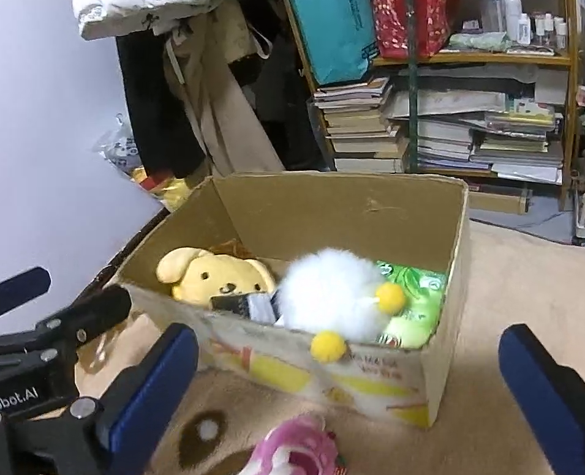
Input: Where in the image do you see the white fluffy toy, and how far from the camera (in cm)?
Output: 332,299, 18.9 cm
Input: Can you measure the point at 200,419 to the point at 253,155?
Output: approx. 91.6 cm
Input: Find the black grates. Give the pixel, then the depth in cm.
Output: not found
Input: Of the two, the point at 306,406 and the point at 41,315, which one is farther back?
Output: the point at 41,315
